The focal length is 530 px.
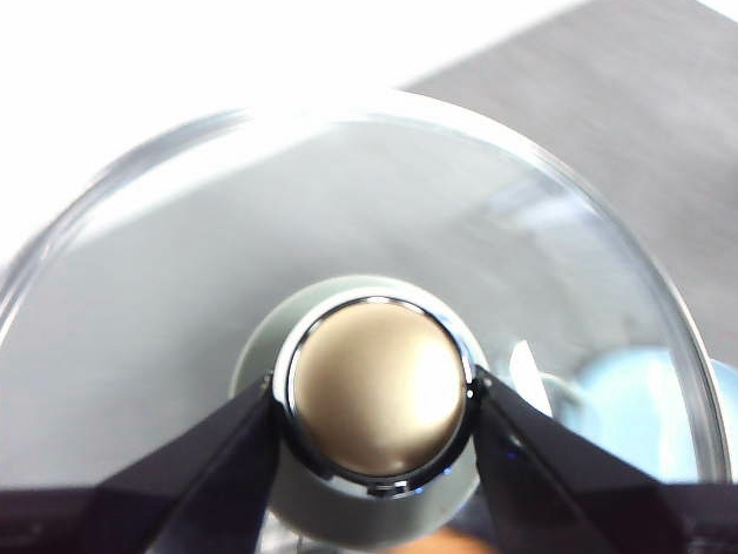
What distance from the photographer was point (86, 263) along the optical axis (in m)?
0.643

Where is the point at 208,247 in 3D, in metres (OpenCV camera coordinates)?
(-0.191, -0.036, 0.638)

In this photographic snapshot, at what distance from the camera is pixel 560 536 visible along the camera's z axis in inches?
3.13

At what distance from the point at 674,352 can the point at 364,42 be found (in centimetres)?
59.8

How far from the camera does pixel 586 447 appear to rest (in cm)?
9.0

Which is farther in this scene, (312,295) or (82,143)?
(82,143)

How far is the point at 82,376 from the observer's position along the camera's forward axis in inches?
22.15

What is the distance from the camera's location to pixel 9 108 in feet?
1.740

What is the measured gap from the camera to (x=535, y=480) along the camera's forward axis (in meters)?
0.087

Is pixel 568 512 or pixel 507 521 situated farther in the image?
pixel 507 521

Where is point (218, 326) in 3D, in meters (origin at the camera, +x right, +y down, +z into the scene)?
(-0.164, 0.054, 0.584)

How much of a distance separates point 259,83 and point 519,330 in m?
0.424

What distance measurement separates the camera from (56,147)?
58.1 cm

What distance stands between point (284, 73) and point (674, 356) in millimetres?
570

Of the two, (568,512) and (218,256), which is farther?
(218,256)

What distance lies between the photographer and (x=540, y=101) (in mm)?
743

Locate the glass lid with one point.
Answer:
(169, 288)

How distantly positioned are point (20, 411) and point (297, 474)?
55.1cm
